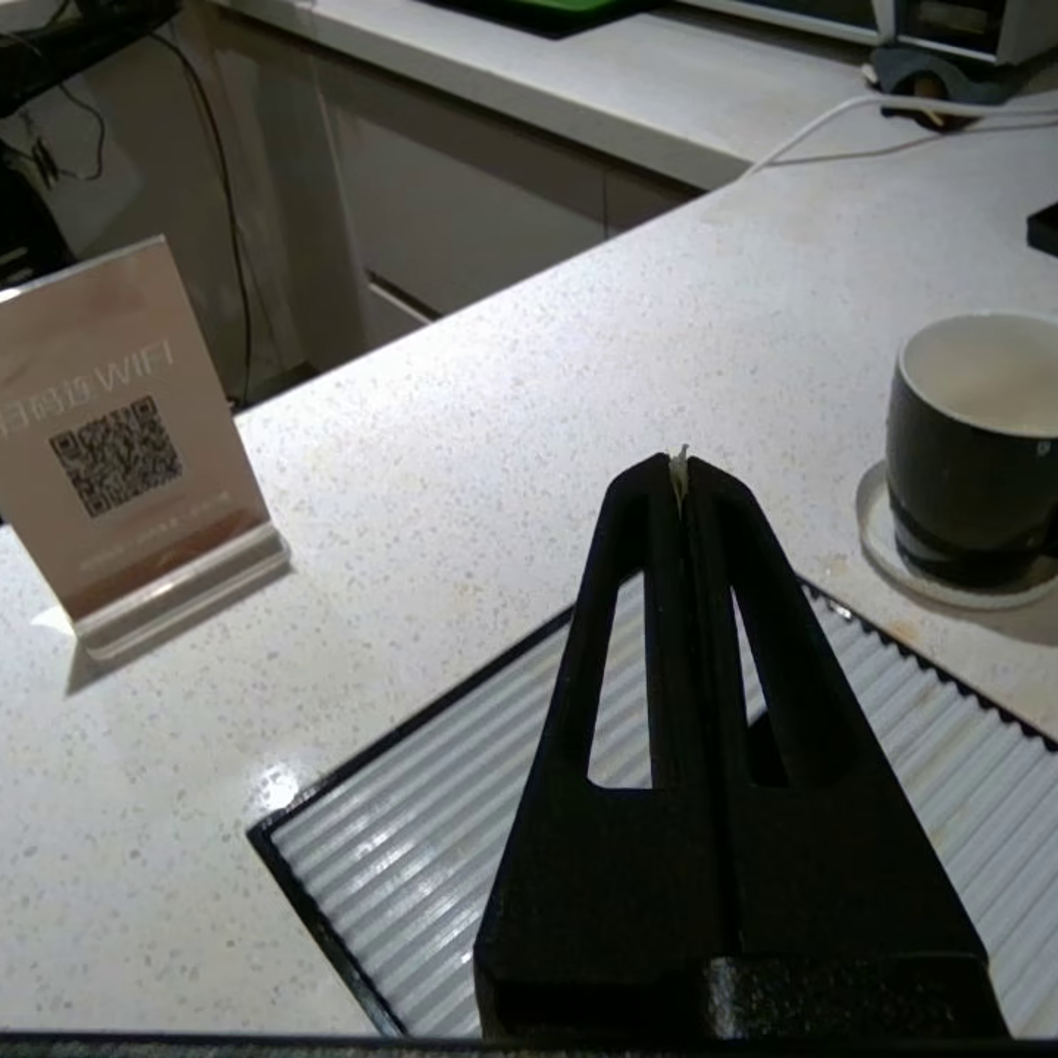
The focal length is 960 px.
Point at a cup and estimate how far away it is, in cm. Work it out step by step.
Position in the image: (1014, 391)
Edges: (989, 313), (1045, 555)
Apparent size = √((1045 - 989)² + (555 - 313)²) = 248 px
Actual size ≈ 10.8 cm
Distance from the camera = focal length × actual size / apparent size = 960 × 10.8 / 248 = 41.8 cm
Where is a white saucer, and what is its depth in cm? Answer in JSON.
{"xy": [1035, 585], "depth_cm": 42.7}
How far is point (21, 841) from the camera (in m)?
0.358
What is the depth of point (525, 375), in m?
0.571
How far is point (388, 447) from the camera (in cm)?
52.7
